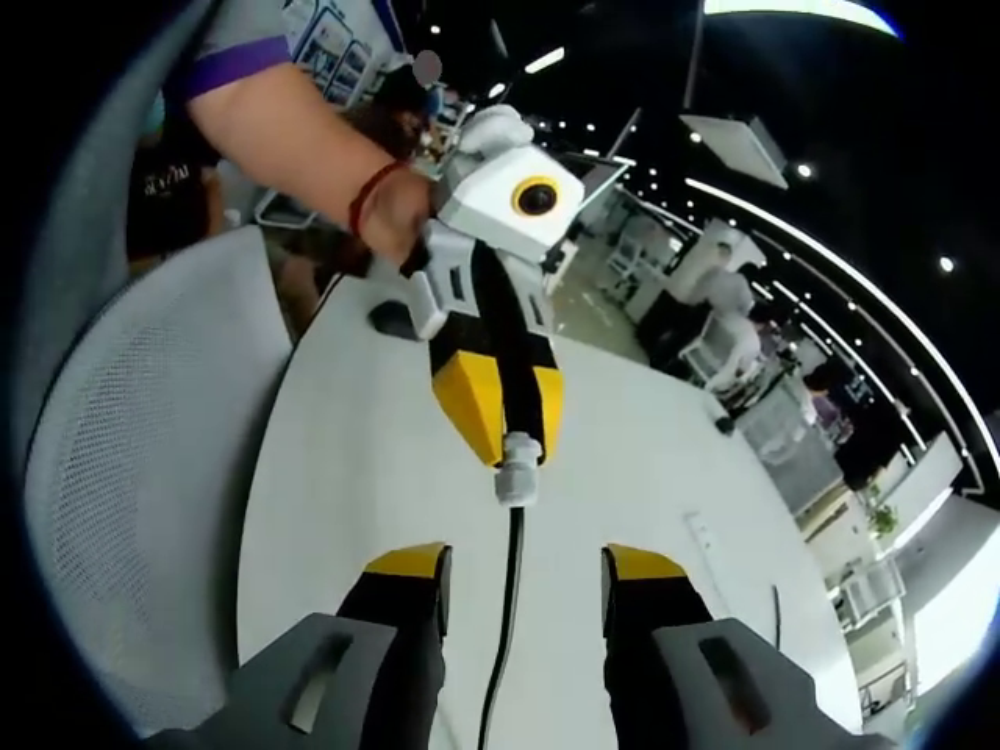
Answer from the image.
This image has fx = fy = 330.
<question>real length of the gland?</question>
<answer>Around 3.1 cm</answer>
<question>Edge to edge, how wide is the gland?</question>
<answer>Around 1.6 cm</answer>
